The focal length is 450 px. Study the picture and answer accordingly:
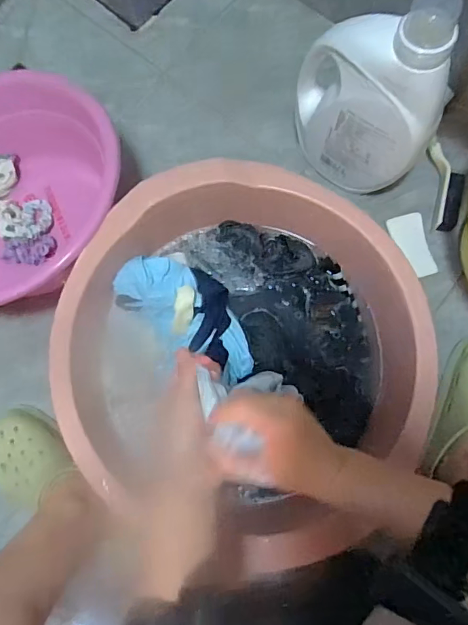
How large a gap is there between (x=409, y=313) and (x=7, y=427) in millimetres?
548

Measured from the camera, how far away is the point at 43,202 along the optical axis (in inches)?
27.87

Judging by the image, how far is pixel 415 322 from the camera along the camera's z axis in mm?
522

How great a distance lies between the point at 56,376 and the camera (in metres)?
0.514

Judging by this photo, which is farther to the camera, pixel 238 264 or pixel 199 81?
pixel 199 81

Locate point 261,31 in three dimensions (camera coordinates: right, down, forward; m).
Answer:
(0.049, -0.496, 0.805)

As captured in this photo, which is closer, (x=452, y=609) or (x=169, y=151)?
(x=452, y=609)

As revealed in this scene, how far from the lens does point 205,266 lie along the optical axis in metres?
0.636

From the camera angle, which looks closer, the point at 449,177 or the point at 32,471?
the point at 32,471

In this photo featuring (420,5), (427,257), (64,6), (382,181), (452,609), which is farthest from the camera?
(64,6)

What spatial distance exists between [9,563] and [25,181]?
22.09 inches

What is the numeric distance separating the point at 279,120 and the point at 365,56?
0.835 feet

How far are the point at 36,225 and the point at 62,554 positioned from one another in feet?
1.486

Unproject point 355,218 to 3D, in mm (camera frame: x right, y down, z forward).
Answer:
(151, -117, 566)

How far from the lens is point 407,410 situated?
0.510 metres

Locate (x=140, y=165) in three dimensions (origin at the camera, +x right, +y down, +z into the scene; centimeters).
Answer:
(-15.7, -24.7, 76.5)

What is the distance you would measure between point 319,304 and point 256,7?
57.9cm

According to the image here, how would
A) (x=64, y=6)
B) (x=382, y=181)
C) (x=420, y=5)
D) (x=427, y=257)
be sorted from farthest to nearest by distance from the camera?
(x=64, y=6) → (x=427, y=257) → (x=382, y=181) → (x=420, y=5)

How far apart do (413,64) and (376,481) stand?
425 mm

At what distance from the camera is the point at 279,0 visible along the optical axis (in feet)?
2.717

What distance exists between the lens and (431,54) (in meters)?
0.474

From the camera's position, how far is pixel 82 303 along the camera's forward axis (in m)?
0.539

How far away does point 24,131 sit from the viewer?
2.330 ft
